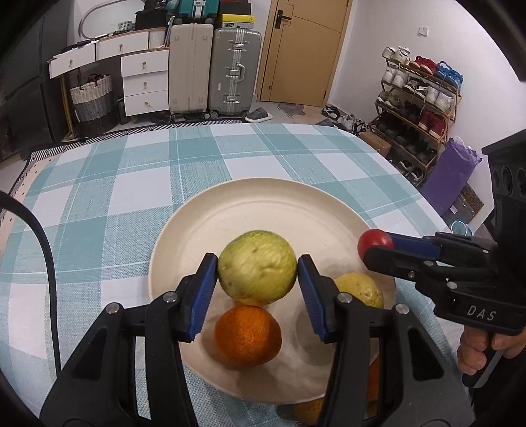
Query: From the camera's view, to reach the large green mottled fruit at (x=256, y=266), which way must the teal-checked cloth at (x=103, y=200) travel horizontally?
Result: Right
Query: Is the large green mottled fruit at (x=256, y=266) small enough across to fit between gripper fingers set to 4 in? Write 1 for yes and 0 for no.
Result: 1
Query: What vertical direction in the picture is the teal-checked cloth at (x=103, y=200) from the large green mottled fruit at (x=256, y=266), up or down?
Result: Up
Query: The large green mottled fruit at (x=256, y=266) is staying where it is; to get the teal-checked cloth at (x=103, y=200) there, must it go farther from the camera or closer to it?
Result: Closer
